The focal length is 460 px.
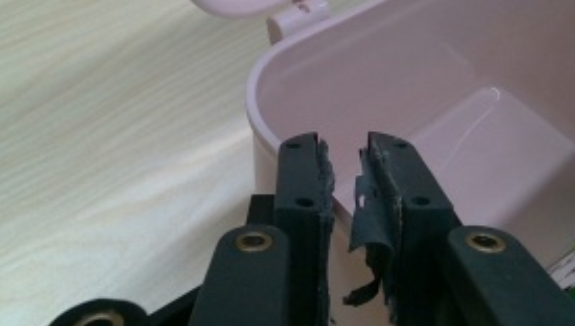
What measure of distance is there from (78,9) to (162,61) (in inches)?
3.17

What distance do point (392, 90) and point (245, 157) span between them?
9.5 centimetres

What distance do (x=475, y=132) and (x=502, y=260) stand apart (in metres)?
0.232

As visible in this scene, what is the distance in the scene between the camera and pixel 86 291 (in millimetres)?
219

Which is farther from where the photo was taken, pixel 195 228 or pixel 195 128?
pixel 195 128

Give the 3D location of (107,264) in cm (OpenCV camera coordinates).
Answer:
(-8.8, 5.0, 22.7)

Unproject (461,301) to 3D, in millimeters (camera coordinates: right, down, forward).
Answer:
(26, 21, 67)

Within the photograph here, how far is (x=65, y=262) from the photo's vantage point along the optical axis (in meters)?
0.226

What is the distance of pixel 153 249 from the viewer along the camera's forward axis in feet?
0.761

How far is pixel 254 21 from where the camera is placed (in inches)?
12.90

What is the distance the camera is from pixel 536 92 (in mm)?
285

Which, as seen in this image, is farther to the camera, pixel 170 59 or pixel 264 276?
pixel 170 59

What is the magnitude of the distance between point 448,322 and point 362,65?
0.400 ft

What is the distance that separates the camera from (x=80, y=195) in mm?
245

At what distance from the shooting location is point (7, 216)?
0.778ft

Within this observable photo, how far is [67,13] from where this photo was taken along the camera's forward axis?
12.57 inches

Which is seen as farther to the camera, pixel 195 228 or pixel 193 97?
pixel 193 97

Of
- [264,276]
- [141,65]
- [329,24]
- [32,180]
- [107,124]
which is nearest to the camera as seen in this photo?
[264,276]

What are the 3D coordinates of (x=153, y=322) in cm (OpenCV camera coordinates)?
(-2.0, 2.3, 6.8)

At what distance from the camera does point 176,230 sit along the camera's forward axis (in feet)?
0.780

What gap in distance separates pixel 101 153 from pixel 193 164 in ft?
0.171

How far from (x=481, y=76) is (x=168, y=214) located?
0.679ft

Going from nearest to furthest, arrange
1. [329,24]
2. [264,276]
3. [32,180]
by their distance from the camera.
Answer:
[264,276]
[329,24]
[32,180]
